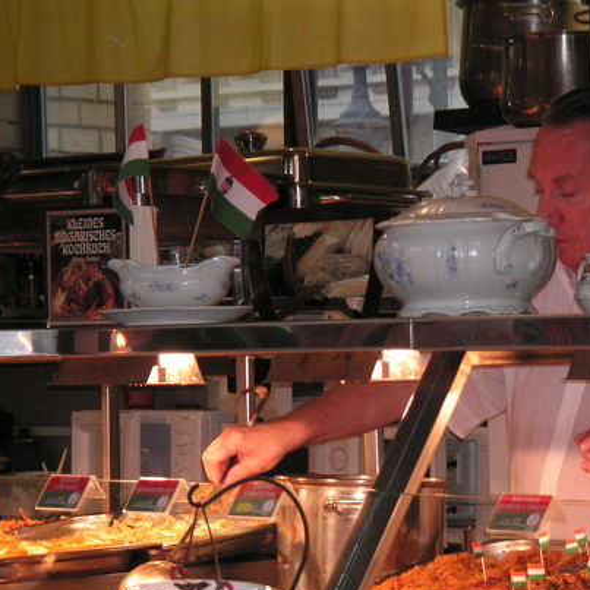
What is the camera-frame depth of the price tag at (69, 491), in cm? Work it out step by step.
Edges: (37, 497), (105, 497)
True size parallel to the image plane ~ 9.5 cm
Size in the image = 105 - 37 = 68 px
Focal length ~ 3130 px
Distance = focal length * true size / size in the image = 3130 * 9.5 / 68 = 437.3 cm
